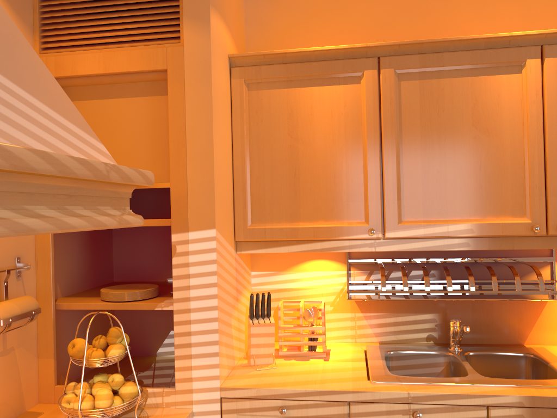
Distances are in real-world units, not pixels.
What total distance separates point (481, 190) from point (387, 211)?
36 cm

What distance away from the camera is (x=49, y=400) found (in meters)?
1.80

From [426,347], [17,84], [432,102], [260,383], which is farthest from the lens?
[426,347]

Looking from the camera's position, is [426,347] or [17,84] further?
[426,347]

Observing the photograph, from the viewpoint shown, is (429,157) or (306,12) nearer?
(429,157)

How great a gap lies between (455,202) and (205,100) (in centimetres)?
101

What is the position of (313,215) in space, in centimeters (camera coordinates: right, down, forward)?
(14, 3, 194)

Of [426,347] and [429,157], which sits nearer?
[429,157]

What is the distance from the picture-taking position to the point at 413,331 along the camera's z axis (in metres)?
2.19

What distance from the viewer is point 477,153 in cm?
185

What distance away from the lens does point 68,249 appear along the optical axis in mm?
2025

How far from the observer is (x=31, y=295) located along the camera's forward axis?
70.2 inches

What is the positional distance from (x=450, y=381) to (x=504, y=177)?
2.56 feet

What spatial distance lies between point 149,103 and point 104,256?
875mm

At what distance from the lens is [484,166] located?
1.84 metres

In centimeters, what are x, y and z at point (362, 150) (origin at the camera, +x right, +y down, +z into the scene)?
(33, -23, 191)

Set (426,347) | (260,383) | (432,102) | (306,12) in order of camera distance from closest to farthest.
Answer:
(260,383), (432,102), (426,347), (306,12)

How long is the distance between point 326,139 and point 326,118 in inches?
3.2

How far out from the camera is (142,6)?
1.78m

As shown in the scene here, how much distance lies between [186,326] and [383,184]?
917 mm

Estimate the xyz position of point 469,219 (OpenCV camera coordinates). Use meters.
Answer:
(0.73, 0.04, 1.85)

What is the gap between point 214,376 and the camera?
5.60ft

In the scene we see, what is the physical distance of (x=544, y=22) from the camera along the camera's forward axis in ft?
6.93
